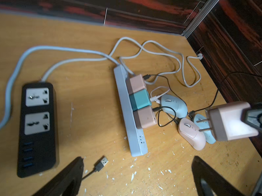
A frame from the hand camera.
### How far from the camera would you say the black strip at (37,127) is?
19.9 centimetres

### What's the distance from my viewpoint to the point at (73,186)?
8.3 centimetres

### Does the blue strip at (137,144) or the desk at (93,85) sit farther from the camera?
the desk

### How far back is the point at (136,72) relative to the loose USB plug at (101,162), as seen by the camera?
14.7 centimetres

### From the camera's viewpoint, is the point at (65,57) closer in than the point at (23,64)?
no

### Less than 25 centimetres between the lens and the point at (86,65)?
no

### how far between the black strip at (37,127) and the desk at (93,85)
14.6 centimetres

